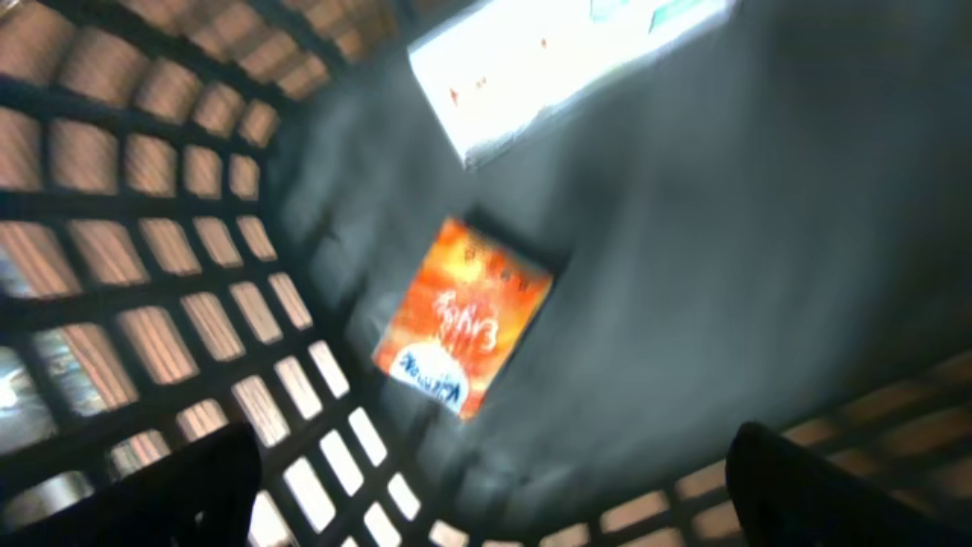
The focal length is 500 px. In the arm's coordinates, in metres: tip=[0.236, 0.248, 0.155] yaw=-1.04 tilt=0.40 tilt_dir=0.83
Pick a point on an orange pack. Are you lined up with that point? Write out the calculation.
Orange pack: pixel (477, 290)
Spot straight below the gripper: (519, 336)
Gap right in the image ≈ -0.017 m
Gap up in the image ≈ 0.018 m
Image right, in the arm's axes = (cos(yaw), sin(yaw)) = (cos(-1.04), sin(-1.04)) = (0.506, -0.862)
Image up, in the arm's axes = (-sin(yaw), cos(yaw)) = (0.862, 0.506)
Move = gap right * image right + gap up * image up = -0.017 * (0.506, -0.862) + 0.018 * (0.862, 0.506) = (0.007, 0.024) m
New position = tip + move = (0.236, 0.248) + (0.007, 0.024) = (0.243, 0.272) m
Length of the move = sqrt(0.007^2 + 0.024^2) = 0.025 m
Lined up (within 0.02 m)? 0.025 >= 0.02, so no
